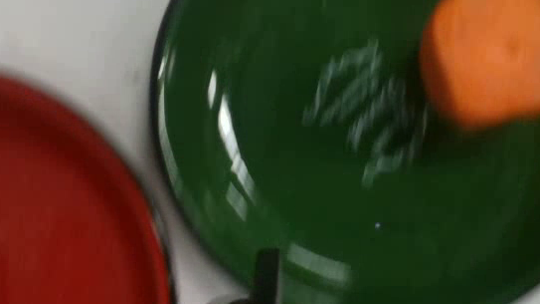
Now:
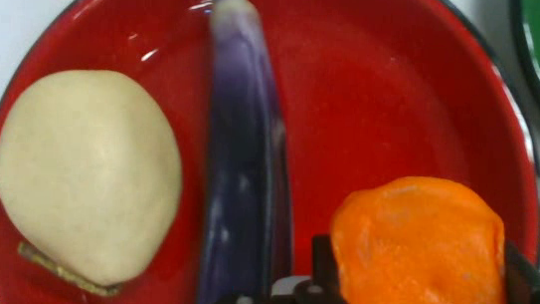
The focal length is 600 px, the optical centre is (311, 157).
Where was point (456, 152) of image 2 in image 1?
[129, 253]
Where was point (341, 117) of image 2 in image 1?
[29, 228]
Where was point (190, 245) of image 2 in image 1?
out of view
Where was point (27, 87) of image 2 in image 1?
out of view
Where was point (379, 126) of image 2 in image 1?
[64, 233]
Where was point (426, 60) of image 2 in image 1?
[91, 174]
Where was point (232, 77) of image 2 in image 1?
out of view
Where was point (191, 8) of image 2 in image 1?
out of view
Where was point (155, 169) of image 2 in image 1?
out of view
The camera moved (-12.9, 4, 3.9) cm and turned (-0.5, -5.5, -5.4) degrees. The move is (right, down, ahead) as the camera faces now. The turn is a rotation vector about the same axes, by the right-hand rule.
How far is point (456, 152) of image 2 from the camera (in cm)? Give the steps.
In image 1: (129, 253)
Lens distortion: small
Without the rotation = (129, 253) rotated by (0.5, 5.5, 5.4) degrees = (183, 231)
Parallax in x = 183 - 456 = -273 px
Pixels from centre = 183 - 311 = -128 px
Depth = (focal length · move right - pixels from centre · move ahead) / parallax = (600 · (-12.9) - (-128) · 3.9) / (-273) = (-7740 - (-499.2)) / (-273) = -7240.8 / (-273) = 26.5 cm
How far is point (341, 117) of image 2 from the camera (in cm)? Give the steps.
In image 1: (29, 228)
Lens distortion: small
Without the rotation = (29, 228) rotated by (0.5, 5.5, 5.4) degrees = (92, 197)
Parallax in x = 92 - 341 = -249 px
Pixels from centre = 92 - 311 = -219 px
Depth = (focal length · move right - pixels from centre · move ahead) / parallax = (600 · (-12.9) - (-219) · 3.9) / (-249) = (-7740 - (-854.1)) / (-249) = -6885.9 / (-249) = 27.7 cm
